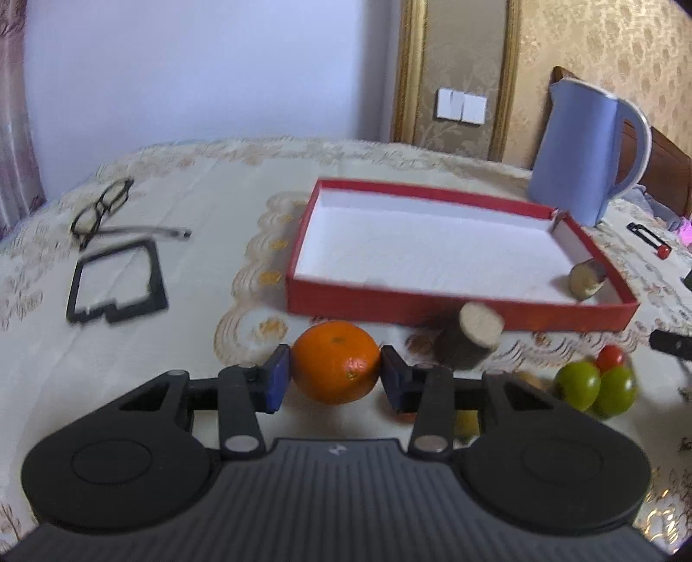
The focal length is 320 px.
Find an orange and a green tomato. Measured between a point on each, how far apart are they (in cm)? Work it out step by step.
Orange: at (335, 358), depth ~ 13.0 cm
Green tomato: at (578, 381), depth ~ 14.4 cm
Offset across the image ~ 14.7 cm
Depth offset = 14.4 - 13.0 = 1.4 cm
Total distance = sqrt(offset across the image**2 + depth offset**2) = sqrt(14.7**2 + 1.4**2) = 14.8 cm
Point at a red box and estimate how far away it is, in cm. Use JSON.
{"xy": [380, 252], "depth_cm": 28.5}
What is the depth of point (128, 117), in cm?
73.0
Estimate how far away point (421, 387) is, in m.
0.100
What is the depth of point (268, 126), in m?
0.851
